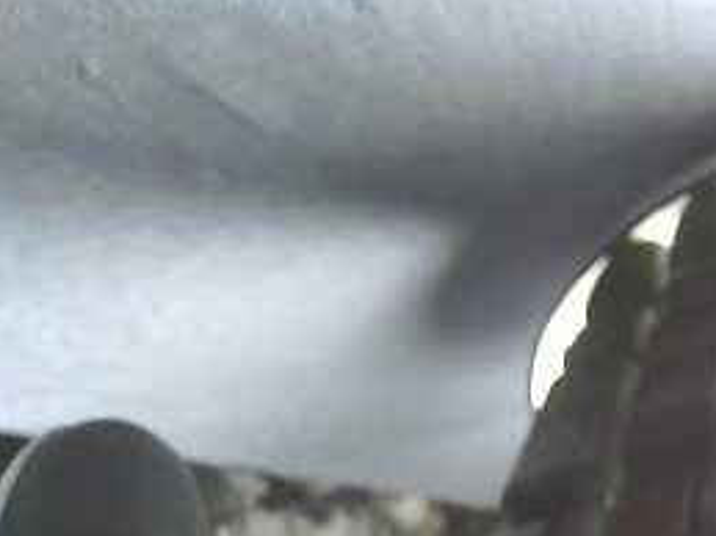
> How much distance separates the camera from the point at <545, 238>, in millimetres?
216
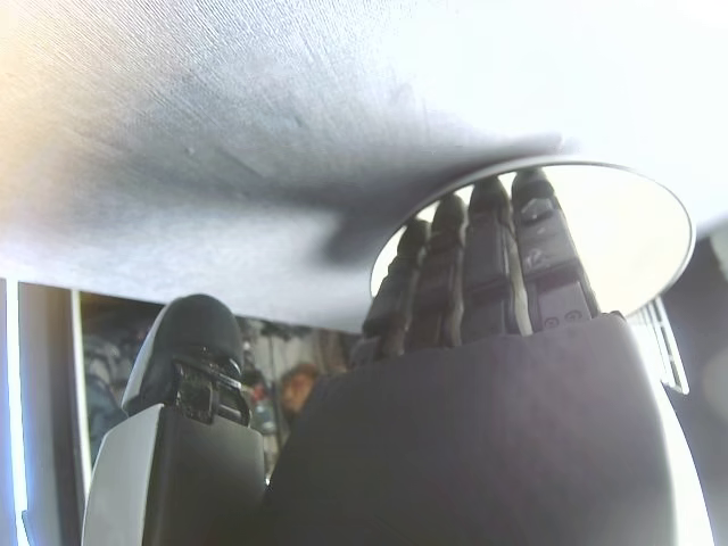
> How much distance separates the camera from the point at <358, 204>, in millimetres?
190
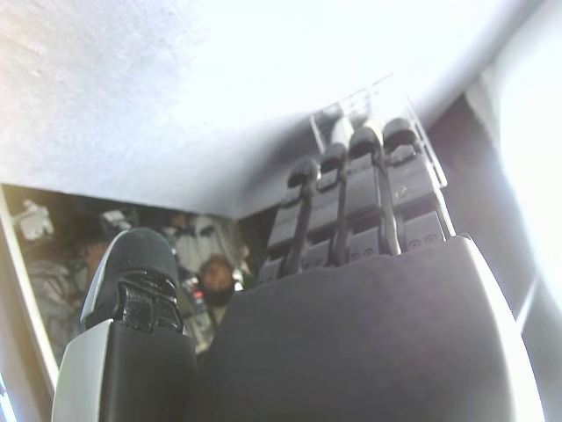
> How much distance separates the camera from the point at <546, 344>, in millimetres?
630
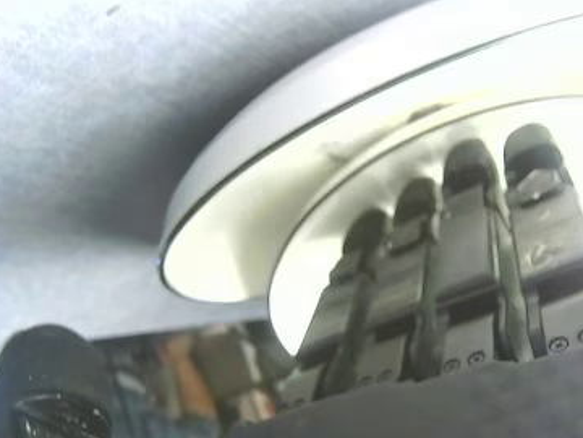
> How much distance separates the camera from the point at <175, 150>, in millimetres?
157
